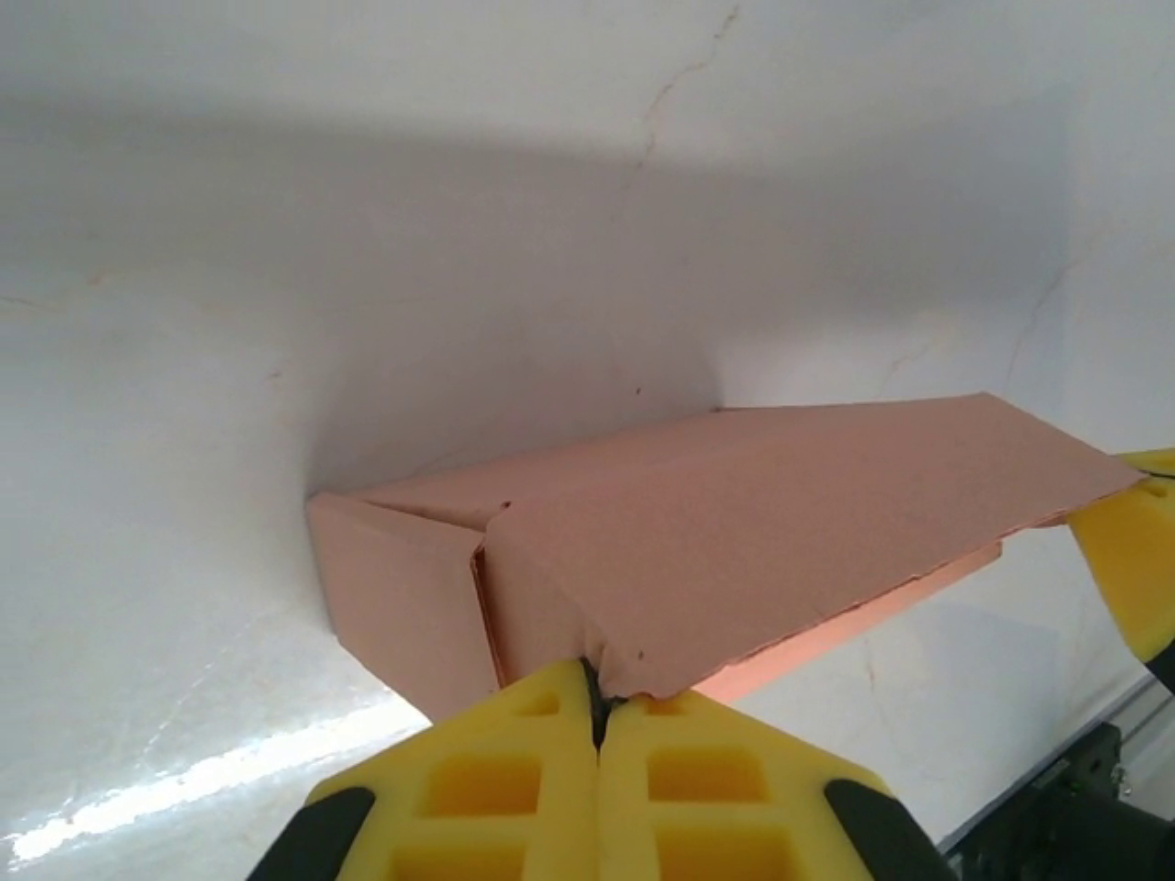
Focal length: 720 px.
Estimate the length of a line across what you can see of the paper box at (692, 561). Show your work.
Actual span ≈ 19.2 cm
Edge pixels: (338, 635), (1133, 471)
Span in the image = sqrt((1133 - 338)^2 + (635 - 471)^2) = 812 px
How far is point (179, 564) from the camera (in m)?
0.17
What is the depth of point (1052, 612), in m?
0.45
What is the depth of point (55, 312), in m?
0.15
